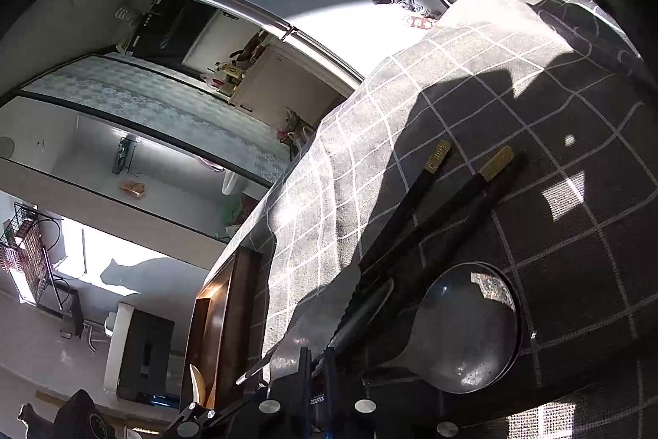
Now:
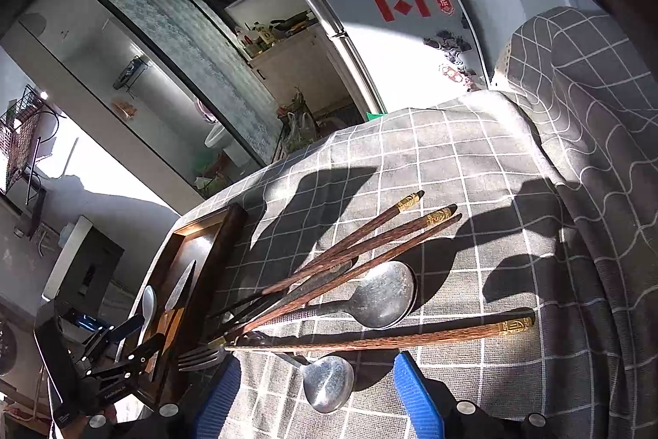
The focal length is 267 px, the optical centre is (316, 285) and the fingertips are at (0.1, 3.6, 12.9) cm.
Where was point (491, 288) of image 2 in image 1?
[630, 254]
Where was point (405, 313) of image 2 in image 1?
[512, 359]
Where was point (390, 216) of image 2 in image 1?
[423, 189]
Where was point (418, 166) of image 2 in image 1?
[434, 109]
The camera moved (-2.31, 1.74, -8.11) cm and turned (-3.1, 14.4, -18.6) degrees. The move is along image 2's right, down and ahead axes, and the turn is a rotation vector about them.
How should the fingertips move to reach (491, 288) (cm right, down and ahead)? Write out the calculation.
Match in image 1: (630, 254)
Lens distortion: too large to triangulate
Depth by eye ≈ 14.8 cm
Right of the camera ≈ 11.5 cm
Down from the camera ≈ 0.2 cm
Offset = (right, down, depth) − fingertips = (11.5, 0.2, 14.8) − (0.1, 3.6, 12.9) = (11.4, -3.4, 1.9) cm
Between the fingers? no
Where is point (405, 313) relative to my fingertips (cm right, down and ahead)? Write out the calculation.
Match in image 1: (512, 359)
Lens distortion: too large to triangulate
Depth by eye ≈ 16.2 cm
Right of the camera ≈ 5.6 cm
Down from the camera ≈ 1.8 cm
Offset = (right, down, depth) − fingertips = (5.6, 1.8, 16.2) − (0.1, 3.6, 12.9) = (5.5, -1.8, 3.3) cm
Between the fingers? no
